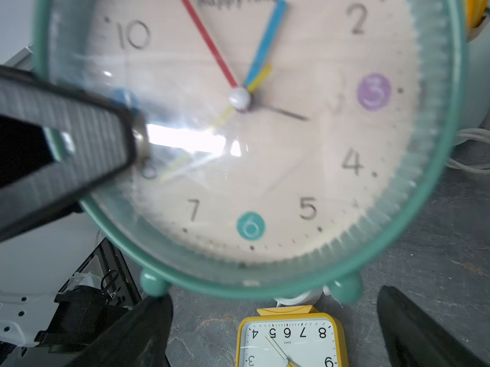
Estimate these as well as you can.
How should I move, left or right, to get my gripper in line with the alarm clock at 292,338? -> Right!
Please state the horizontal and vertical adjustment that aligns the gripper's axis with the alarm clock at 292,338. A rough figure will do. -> Go 0.02 m to the right and 0.24 m down.
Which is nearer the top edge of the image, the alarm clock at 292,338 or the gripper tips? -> The gripper tips are closer to the top edge than the alarm clock at 292,338.
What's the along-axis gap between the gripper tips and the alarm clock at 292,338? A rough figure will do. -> 0.11 m from the fingertips.
